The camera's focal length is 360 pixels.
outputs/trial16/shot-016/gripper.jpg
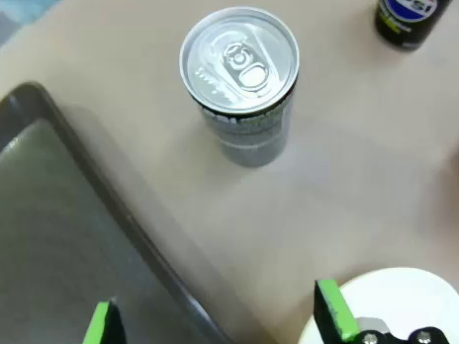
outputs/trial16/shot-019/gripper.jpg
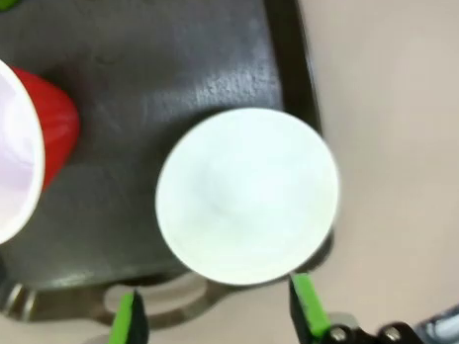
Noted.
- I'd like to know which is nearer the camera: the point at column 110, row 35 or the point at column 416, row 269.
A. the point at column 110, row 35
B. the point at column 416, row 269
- A
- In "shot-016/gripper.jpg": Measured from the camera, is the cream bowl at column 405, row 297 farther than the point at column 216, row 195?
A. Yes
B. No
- B
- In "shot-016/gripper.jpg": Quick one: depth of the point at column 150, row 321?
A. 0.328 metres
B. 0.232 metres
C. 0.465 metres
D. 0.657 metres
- B
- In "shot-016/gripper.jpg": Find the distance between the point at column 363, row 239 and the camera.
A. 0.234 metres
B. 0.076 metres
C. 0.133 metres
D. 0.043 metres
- A
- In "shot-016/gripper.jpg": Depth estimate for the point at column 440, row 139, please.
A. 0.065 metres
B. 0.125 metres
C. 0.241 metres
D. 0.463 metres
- C
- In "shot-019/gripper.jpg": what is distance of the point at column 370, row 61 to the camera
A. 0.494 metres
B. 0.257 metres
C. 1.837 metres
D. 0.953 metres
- B
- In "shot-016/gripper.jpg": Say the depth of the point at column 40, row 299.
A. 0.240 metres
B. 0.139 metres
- A
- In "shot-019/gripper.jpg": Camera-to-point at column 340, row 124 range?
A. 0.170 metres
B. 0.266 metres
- B
